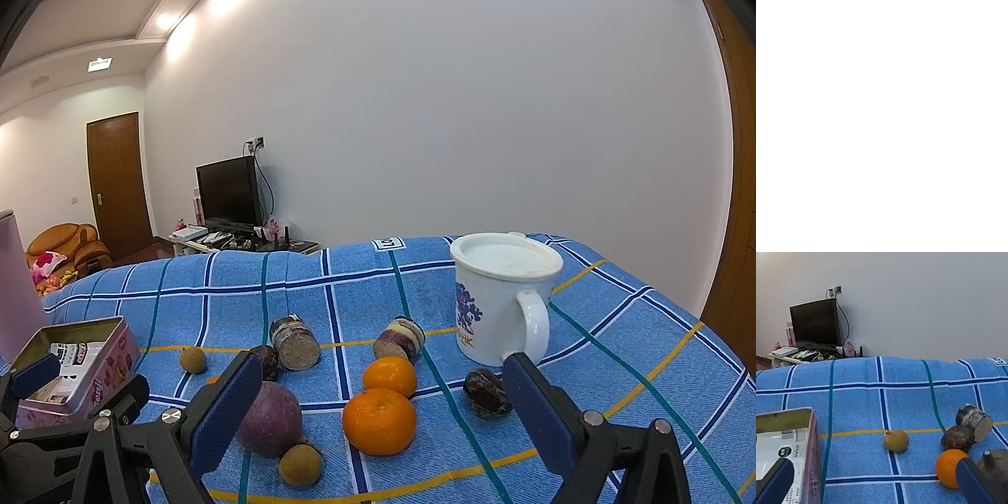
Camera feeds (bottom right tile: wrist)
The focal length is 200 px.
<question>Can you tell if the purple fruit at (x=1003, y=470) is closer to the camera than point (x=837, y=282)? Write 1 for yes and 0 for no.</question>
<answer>1</answer>
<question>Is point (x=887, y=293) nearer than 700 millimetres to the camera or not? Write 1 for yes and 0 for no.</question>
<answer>0</answer>
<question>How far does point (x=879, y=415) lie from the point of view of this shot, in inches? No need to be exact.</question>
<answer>around 11 inches</answer>
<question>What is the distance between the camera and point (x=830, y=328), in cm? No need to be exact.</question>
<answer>around 167 centimetres</answer>
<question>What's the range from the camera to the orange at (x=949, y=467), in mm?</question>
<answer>around 161 millimetres</answer>
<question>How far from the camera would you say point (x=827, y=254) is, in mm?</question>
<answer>around 1556 millimetres</answer>
